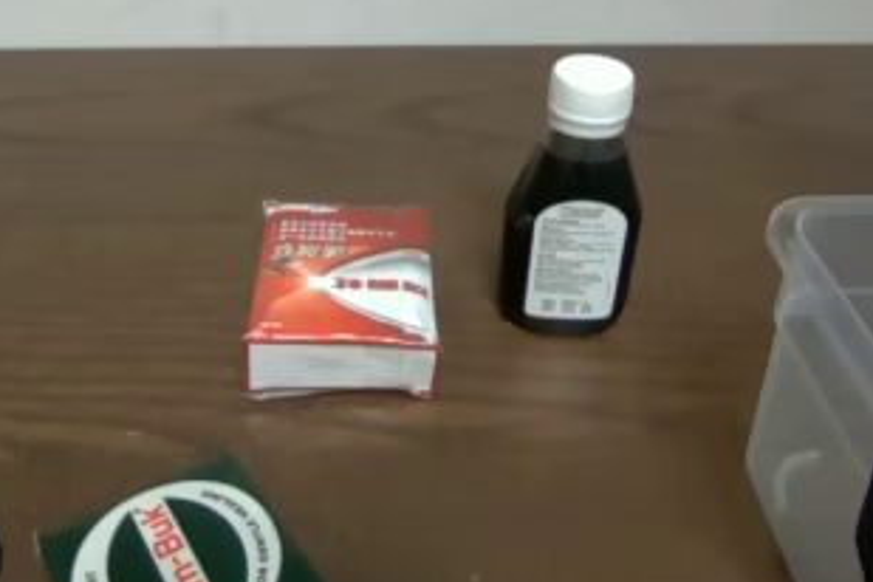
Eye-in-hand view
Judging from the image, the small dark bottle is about 11.4 centimetres long.
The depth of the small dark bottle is 34.1 centimetres.
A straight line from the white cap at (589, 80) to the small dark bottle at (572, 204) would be 4.7 centimetres long.
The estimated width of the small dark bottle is 4.8 centimetres.
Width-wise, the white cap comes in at 2.9 centimetres.
